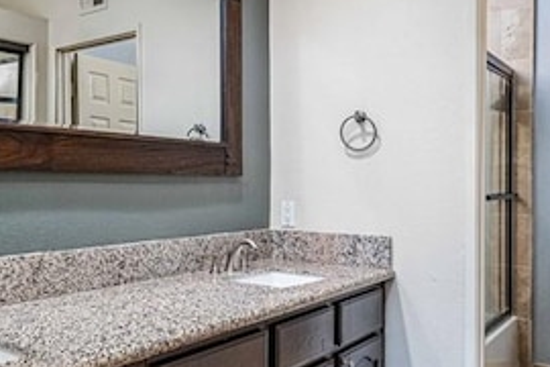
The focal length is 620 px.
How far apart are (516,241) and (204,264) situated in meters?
2.24

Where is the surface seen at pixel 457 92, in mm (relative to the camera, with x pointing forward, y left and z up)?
(2497, -647, 326)

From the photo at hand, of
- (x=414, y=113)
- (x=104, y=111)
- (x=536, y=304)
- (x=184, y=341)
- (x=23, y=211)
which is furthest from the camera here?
(x=536, y=304)

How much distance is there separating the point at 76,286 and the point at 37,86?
0.61m

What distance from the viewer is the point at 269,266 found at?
2.67 m

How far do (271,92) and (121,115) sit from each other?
3.25 ft

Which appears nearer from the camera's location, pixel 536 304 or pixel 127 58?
pixel 127 58

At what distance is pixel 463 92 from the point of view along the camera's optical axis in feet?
8.14

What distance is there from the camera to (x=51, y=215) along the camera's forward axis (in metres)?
1.79

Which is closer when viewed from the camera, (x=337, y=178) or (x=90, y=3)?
(x=90, y=3)

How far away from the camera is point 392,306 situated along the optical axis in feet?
8.52

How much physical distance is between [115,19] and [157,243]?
2.57 feet

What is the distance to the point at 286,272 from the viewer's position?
8.23ft

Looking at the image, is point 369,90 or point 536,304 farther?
point 536,304

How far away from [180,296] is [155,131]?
0.67m

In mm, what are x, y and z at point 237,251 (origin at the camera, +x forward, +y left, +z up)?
(2465, 162, -275)

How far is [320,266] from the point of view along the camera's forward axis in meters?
2.70

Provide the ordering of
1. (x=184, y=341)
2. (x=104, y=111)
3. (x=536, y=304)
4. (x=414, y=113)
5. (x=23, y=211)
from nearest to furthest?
(x=184, y=341), (x=23, y=211), (x=104, y=111), (x=414, y=113), (x=536, y=304)

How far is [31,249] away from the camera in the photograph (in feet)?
5.61

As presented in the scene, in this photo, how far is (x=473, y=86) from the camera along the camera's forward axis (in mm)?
2469

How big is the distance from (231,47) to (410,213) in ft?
3.23

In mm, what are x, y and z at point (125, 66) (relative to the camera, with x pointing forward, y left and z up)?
(2088, 519, 399)

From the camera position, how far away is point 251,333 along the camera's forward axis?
1.68 meters
